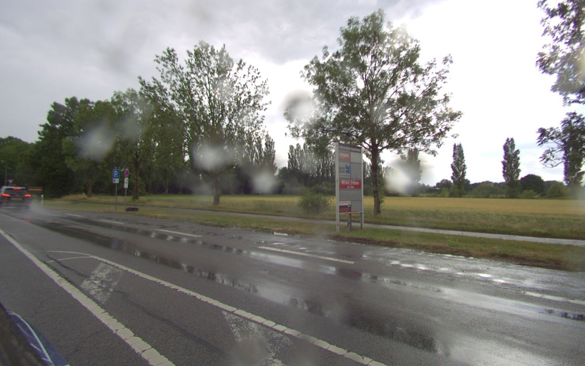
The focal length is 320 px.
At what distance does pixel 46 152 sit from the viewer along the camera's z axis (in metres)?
41.6

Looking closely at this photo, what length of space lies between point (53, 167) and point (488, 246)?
56.0 m

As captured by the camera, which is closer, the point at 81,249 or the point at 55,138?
the point at 81,249

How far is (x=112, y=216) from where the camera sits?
1948cm

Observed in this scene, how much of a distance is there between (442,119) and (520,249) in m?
8.92

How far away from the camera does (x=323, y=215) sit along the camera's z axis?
20159 mm

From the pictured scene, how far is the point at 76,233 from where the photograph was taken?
10.9 meters

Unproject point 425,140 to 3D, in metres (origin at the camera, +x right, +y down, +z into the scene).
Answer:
(7.79, -2.42, 18.68)

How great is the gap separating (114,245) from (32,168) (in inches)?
1624

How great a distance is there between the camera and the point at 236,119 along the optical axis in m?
32.4

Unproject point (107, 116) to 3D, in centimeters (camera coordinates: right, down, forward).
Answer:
(-2066, -726, 3557)

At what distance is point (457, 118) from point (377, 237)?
9.21 m

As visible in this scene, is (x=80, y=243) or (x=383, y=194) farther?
(x=383, y=194)

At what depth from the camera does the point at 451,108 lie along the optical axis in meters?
16.0

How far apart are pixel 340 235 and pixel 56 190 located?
57507mm

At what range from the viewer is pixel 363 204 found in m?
13.0

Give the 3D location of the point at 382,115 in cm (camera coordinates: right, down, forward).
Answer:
(525, -382, 1856)

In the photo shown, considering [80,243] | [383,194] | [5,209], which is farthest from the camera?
[5,209]

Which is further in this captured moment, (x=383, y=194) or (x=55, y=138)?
(x=55, y=138)

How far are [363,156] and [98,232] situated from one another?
10159 mm

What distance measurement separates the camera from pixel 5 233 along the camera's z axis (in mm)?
10302

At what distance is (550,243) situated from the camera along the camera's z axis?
9.63m

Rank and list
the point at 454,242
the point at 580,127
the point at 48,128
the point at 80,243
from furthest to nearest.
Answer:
the point at 48,128 → the point at 580,127 → the point at 454,242 → the point at 80,243
